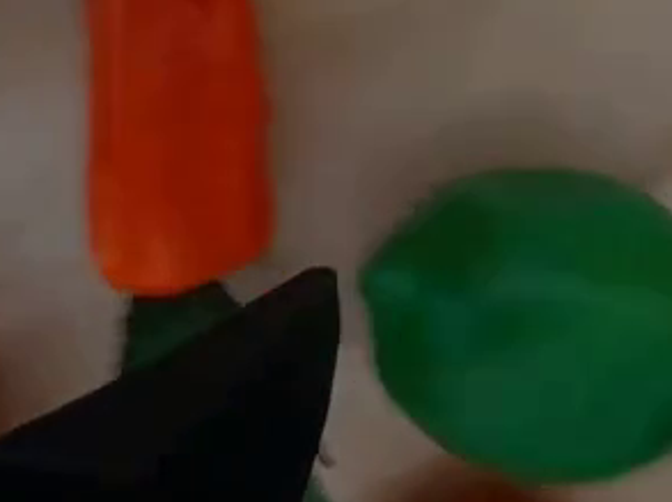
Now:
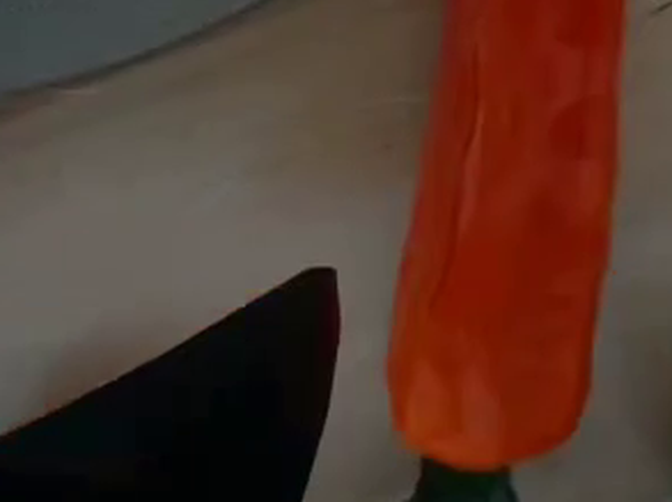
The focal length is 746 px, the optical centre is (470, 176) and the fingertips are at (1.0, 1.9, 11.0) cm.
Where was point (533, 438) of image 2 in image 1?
[227, 259]
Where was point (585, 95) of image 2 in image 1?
out of view
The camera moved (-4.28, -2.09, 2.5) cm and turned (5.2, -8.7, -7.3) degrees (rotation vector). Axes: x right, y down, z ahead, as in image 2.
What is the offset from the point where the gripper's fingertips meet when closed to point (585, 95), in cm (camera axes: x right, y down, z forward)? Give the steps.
Match in image 1: out of view, so can't triangulate
Estimated depth ≈ 11.9 cm
Right of the camera = (x - centre x) * depth / focal length = (585 - 470) * 11.9 / 746 = 1.8 cm
Down from the camera = (y - centre y) * depth / focal length = (95 - 176) * 11.9 / 746 = -1.3 cm
From the fingertips = (right, down, depth) - fingertips = (1.8, -1.3, 11.9) - (1.0, 1.9, 11.0) = (0.8, -3.2, 0.9) cm
Between the fingers? no
